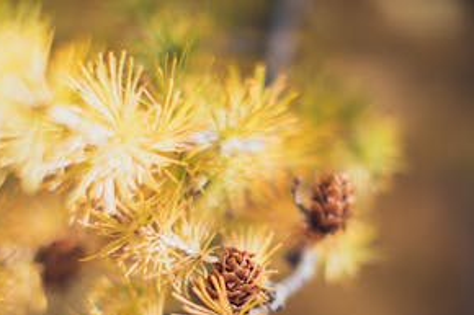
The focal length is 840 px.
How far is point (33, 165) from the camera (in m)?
0.234
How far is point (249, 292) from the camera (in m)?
0.213
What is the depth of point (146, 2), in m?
0.313
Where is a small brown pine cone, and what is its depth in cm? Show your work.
Location: (330, 204)
Edges: (321, 234), (342, 173)
Size in the image = sqrt((342 - 321)^2 + (234 - 173)^2) = 65 px
Actual size ≈ 1.9 cm
Distance = focal length * actual size / size in the image = 840 * 1.9 / 65 = 24.6 cm
